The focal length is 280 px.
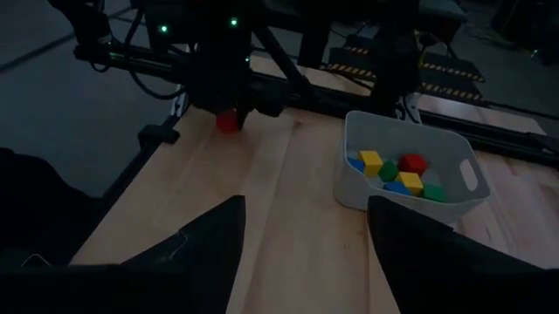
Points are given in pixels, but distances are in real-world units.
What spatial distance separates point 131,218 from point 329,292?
10.03 inches

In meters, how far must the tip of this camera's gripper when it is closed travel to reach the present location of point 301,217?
0.285

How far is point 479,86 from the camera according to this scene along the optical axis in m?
2.736

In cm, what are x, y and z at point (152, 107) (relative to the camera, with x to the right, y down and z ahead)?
(-84.7, -33.3, 185.0)

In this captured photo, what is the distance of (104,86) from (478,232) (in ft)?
7.311

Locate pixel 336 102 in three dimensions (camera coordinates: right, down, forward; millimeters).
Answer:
(110, -113, 570)

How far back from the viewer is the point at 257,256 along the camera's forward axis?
0.338m

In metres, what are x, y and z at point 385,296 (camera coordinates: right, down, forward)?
(0.119, 0.160, 0.325)

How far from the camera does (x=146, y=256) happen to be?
0.062 metres

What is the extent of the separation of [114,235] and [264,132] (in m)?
0.276

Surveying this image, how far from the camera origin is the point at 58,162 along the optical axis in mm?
1437

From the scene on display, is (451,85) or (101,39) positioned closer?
(101,39)

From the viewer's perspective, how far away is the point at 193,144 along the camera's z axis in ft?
1.505

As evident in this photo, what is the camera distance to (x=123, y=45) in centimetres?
59.4

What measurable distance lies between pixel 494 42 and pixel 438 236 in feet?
16.210

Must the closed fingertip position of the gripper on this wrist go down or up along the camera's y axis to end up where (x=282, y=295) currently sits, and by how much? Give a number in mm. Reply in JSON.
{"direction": "down", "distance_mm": 131}

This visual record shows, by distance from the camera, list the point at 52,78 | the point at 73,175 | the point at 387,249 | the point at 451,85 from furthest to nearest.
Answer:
the point at 451,85 > the point at 52,78 > the point at 73,175 > the point at 387,249

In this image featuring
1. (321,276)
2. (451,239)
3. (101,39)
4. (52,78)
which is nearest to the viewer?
(451,239)

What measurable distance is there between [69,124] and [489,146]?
1986 millimetres

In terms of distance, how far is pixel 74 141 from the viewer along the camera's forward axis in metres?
1.552

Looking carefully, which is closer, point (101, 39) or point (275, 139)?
point (275, 139)

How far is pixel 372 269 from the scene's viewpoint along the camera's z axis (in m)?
0.347

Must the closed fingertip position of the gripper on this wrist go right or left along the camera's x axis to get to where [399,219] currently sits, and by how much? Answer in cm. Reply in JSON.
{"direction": "right", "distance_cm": 2.4}

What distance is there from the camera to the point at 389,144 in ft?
1.549

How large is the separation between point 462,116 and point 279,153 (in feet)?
1.476

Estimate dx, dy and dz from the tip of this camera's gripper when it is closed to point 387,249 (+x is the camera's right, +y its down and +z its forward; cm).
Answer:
(2.3, 1.1, -1.8)

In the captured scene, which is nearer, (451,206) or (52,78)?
(451,206)
